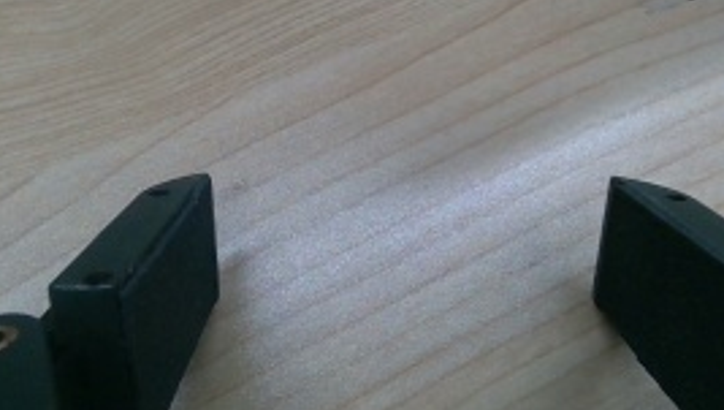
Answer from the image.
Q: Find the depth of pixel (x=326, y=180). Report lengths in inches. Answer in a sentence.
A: The estimated depth of pixel (x=326, y=180) from the camera is 4.6in.
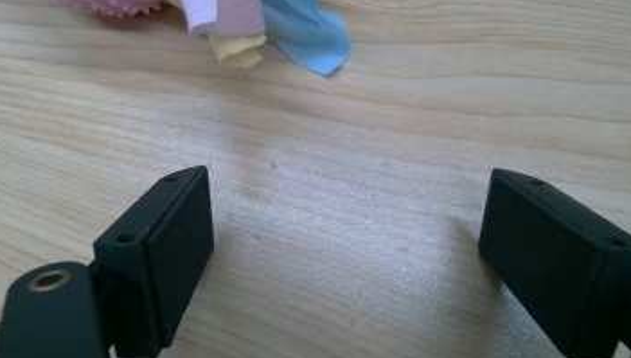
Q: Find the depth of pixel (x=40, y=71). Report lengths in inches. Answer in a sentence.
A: The estimated depth of pixel (x=40, y=71) from the camera is 5.2in.
